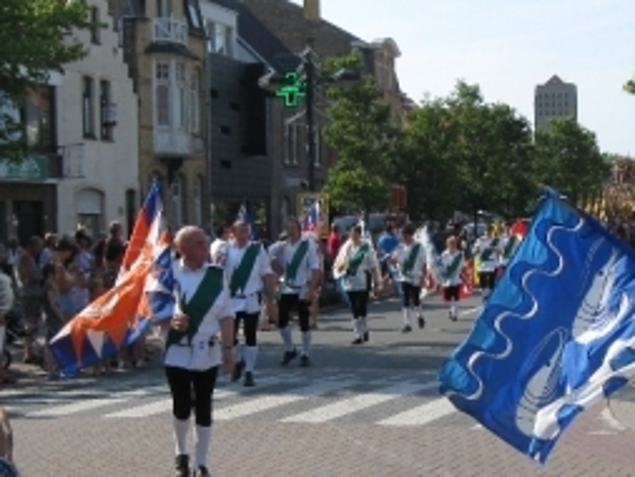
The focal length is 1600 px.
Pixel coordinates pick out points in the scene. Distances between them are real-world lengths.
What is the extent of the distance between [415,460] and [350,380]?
6501 mm

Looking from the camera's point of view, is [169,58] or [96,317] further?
[169,58]

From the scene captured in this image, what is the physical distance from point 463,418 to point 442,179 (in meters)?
48.9

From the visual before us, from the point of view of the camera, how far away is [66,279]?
2232 centimetres

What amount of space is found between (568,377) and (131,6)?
4681cm

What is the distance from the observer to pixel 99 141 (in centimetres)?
4901

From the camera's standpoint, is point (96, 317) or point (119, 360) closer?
point (96, 317)

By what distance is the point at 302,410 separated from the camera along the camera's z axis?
16.1 m

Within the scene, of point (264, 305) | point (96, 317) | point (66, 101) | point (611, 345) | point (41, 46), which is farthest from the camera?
point (66, 101)

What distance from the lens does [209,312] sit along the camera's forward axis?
11.4m

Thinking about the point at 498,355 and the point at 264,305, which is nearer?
the point at 498,355

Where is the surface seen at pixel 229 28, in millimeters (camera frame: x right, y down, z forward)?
(-3451, -8274, 63665)

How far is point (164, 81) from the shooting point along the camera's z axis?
177 feet

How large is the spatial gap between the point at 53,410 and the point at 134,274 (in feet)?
8.26

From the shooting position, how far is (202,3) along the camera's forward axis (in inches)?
2407

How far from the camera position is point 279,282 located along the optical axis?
2324 centimetres

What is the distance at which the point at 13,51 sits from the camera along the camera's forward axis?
26.2 metres

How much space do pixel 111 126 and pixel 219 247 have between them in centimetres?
3148

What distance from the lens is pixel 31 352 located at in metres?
22.3

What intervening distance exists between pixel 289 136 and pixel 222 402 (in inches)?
2055

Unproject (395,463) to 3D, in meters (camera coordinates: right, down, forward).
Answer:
(0.61, 1.75, 12.40)

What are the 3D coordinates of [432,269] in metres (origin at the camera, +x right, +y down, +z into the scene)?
(2.27, 0.62, 31.40)

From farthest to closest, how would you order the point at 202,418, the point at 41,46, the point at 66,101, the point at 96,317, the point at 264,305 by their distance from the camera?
the point at 66,101, the point at 41,46, the point at 264,305, the point at 96,317, the point at 202,418
